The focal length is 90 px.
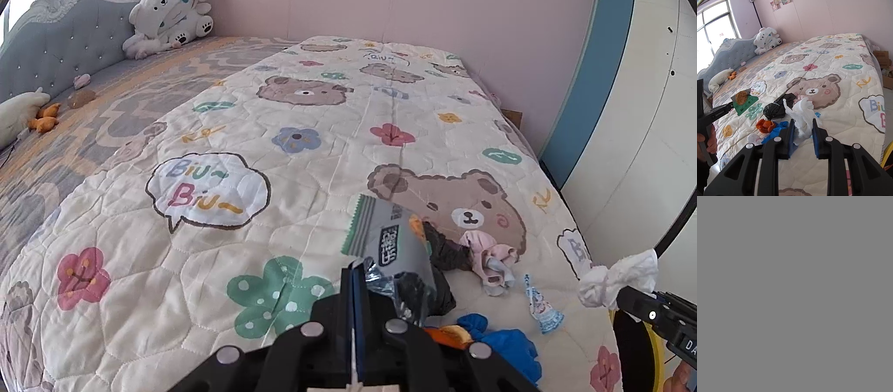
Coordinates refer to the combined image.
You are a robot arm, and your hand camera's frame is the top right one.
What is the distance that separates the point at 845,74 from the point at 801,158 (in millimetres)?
350

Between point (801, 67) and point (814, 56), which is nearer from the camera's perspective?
point (801, 67)

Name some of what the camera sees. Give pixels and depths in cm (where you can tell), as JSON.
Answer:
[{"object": "black plastic bag", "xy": [775, 110], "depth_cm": 28.0}, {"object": "grey headboard", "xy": [732, 55], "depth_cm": 146.8}, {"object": "quilt", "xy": [833, 105], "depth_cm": 25.5}, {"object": "crumpled white tissue", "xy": [802, 116], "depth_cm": 11.9}, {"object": "white plush toy", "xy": [766, 40], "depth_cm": 170.7}, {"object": "blue glove", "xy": [777, 131]}]

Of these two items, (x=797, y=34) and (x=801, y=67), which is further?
(x=797, y=34)

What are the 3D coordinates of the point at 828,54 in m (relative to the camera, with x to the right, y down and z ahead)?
(0.235, -0.313, 0.580)

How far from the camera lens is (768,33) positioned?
1.60 metres

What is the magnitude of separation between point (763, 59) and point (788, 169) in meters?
1.46

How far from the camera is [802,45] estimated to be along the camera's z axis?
1.04 meters

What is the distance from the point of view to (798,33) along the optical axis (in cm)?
152.1

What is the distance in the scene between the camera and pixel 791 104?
0.988 feet

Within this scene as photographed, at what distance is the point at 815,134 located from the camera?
85 millimetres

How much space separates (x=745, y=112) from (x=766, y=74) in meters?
0.34

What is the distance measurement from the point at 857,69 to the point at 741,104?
0.48 m

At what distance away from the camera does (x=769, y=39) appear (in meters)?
1.72

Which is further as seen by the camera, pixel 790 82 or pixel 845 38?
pixel 845 38

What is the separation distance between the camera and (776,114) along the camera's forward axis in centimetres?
27.7

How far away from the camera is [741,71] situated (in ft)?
4.01

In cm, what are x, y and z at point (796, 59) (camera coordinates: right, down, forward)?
(0.7, -28.5, 65.6)
